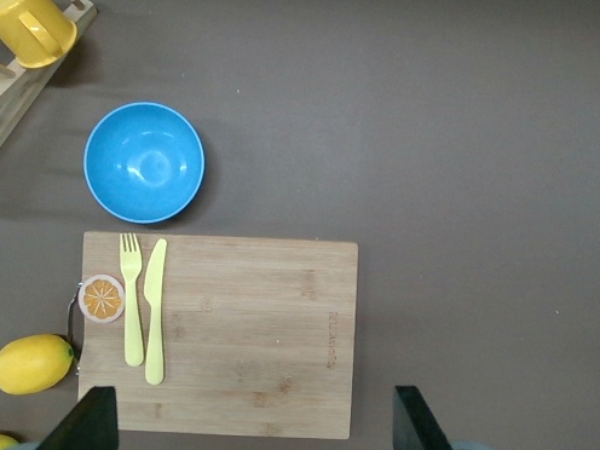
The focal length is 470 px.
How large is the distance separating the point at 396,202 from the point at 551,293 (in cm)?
22.1

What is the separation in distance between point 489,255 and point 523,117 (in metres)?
0.175

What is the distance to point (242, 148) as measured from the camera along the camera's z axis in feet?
1.876

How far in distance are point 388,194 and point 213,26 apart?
0.298m

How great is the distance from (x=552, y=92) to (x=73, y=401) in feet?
2.302

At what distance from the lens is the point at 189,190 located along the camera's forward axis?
539 millimetres

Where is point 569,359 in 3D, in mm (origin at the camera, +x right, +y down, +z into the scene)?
(331, 166, 585)

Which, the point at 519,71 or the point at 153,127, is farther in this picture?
the point at 519,71

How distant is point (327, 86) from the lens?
0.574 metres

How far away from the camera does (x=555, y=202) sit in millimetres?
583

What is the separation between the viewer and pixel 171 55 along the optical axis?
0.567 metres

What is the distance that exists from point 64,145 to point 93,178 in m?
0.086

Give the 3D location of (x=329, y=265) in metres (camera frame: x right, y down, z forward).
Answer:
(0.035, 0.048, 0.564)

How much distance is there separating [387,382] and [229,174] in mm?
320

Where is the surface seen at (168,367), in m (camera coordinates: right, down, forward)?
(-0.158, 0.171, 0.559)

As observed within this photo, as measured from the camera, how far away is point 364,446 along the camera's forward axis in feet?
1.896

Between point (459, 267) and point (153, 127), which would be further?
point (459, 267)

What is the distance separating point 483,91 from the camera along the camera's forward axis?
1.900ft

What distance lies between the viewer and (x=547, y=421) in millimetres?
585

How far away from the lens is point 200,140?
0.516 meters
